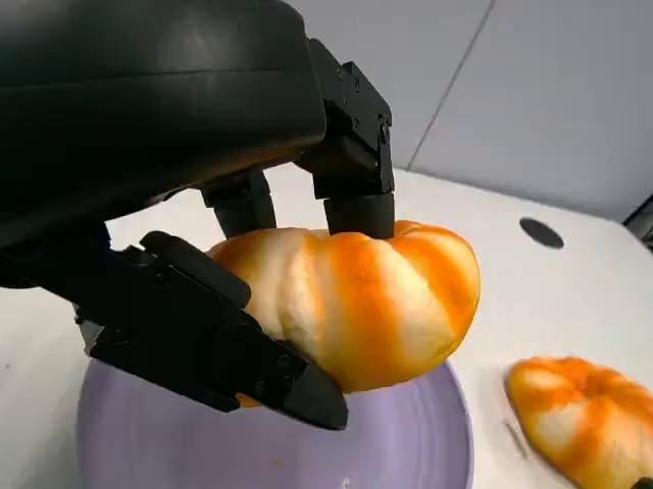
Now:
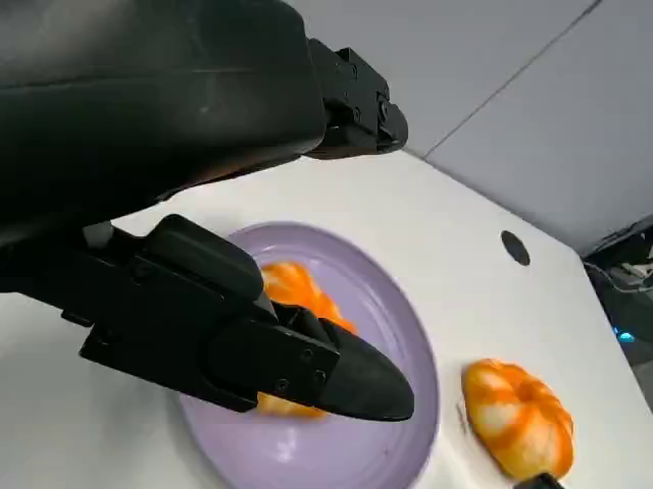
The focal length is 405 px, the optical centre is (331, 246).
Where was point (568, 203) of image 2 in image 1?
[587, 171]
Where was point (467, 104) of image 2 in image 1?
[432, 94]
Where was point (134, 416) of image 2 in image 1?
out of view
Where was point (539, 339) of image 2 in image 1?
[601, 326]
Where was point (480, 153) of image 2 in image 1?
[466, 143]
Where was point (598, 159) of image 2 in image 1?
[599, 111]
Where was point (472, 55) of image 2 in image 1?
[416, 42]
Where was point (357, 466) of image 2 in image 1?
out of view
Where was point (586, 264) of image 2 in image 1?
[639, 236]
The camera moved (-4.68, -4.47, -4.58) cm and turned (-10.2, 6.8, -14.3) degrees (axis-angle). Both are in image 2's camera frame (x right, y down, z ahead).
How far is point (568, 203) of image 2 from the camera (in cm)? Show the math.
Match in image 1: (587, 171)
Lens distortion: small
With the camera's turn undone = (587, 171) rotated by (10.2, -6.8, 14.3) degrees = (550, 161)
Parallax in y = 161 - 203 = -42 px
Pixels from centre = 161 - 246 = -85 px
Depth = (focal length * move down - pixels from centre * move ahead) / parallax = (405 * (-4.47) - (-85) * (-4.58)) / (-42) = (-1810.35 - 389.3) / (-42) = -2199.65 / (-42) = 52.4 cm
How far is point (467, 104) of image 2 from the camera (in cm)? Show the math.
Match in image 1: (432, 94)
Lens distortion: small
With the camera's turn undone = (432, 94) rotated by (10.2, -6.8, 14.3) degrees = (434, 38)
Parallax in y = 38 - 104 = -66 px
Pixels from centre = 38 - 246 = -208 px
Depth = (focal length * move down - pixels from centre * move ahead) / parallax = (405 * (-4.47) - (-208) * (-4.58)) / (-66) = (-1810.35 - 952.64) / (-66) = -2762.99 / (-66) = 41.9 cm
